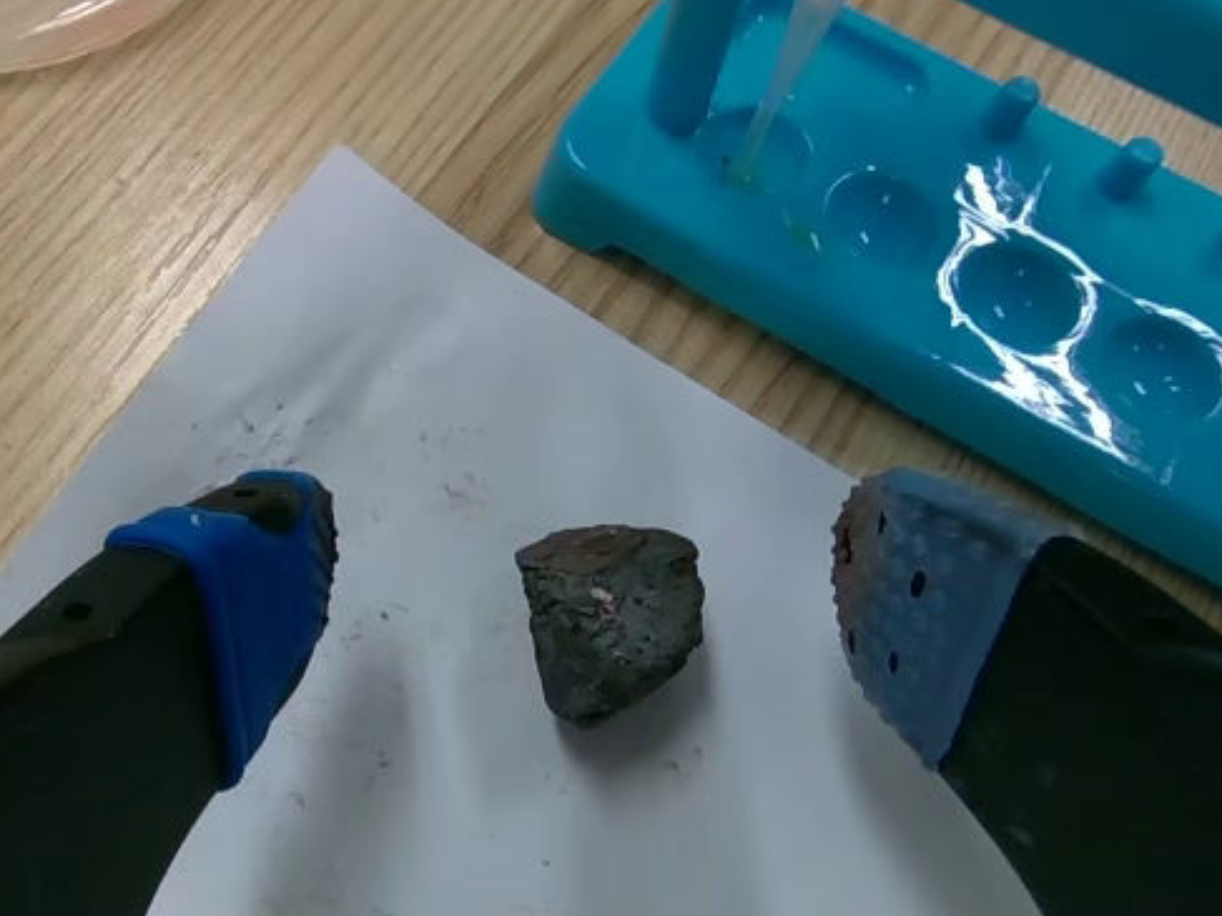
Prompt: Is the dark grey mineral narrower than 4 centimetres or not?
A) No
B) Yes
Response: B

Prompt: The dark grey mineral at column 608, row 618 needs to end up where the white paper at column 442, row 899 is; how far left/right, up/down and forward/back should it go by the camera's axes?
A) right by 2.0 centimetres, up by 3.6 centimetres and forward by 0.5 centimetres
B) right by 2.0 centimetres, down by 3.6 centimetres and forward by 0.5 centimetres
C) left by 2.0 centimetres, up by 3.6 centimetres and forward by 0.5 centimetres
D) left by 2.0 centimetres, down by 3.6 centimetres and forward by 0.5 centimetres
Response: D

